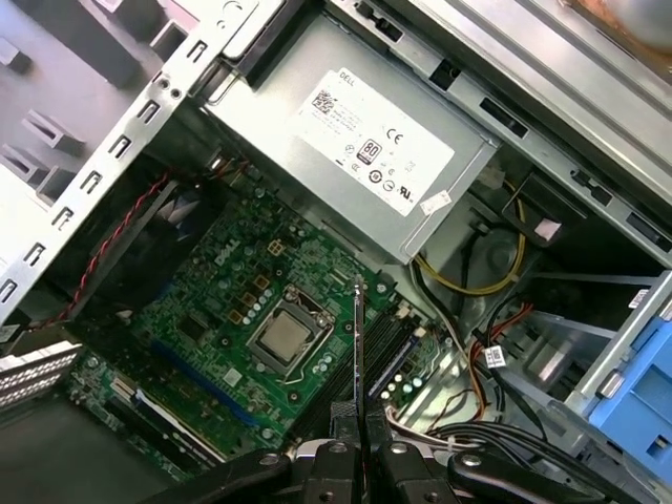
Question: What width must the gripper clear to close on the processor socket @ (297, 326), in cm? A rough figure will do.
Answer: roughly 5 centimetres

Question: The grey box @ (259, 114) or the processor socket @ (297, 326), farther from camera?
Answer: The processor socket sits farther back.

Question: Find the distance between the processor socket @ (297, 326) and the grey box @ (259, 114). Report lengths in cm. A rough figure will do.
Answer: roughly 19 centimetres

